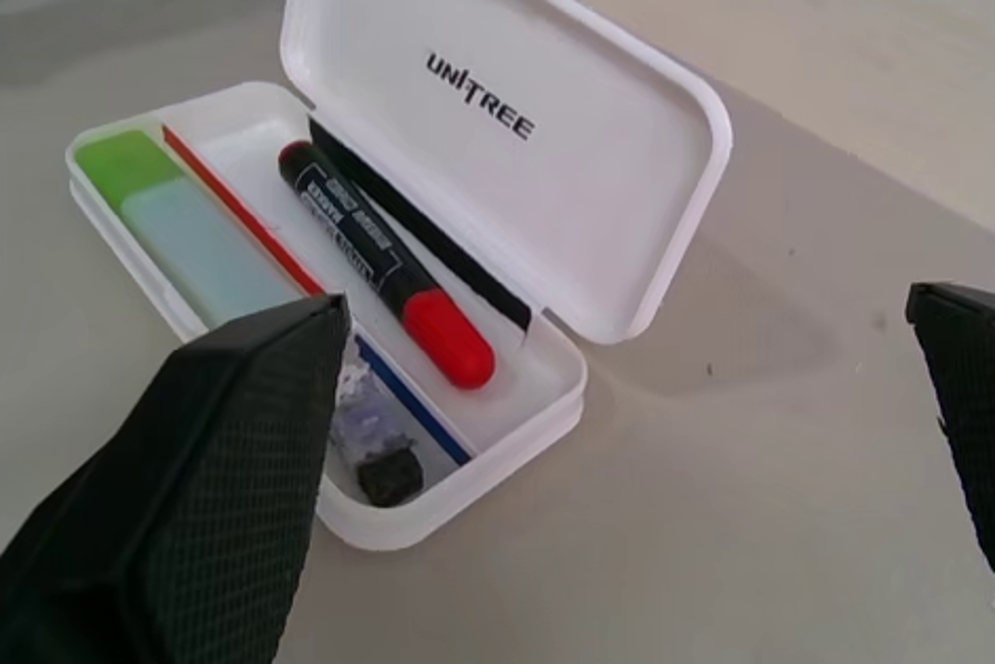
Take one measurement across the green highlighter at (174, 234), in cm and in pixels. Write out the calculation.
Actual span ≈ 2.7 cm
Endpoints: (152, 256), (212, 200)
Span in pixels = √((212 − 152)² + (256 − 200)²) = 82 px
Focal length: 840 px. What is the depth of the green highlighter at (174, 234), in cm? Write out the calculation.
Depth = focal length × actual span ÷ span in pixels = 840 × 2.7 ÷ 82 = 27.7 cm
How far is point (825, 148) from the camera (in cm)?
37.6
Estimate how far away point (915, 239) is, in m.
0.333
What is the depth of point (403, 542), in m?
0.207
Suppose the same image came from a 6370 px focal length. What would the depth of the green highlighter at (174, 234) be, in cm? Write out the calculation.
Depth = focal length × actual span ÷ span in pixels = 6370 × 2.7 ÷ 82 = 209.7 cm
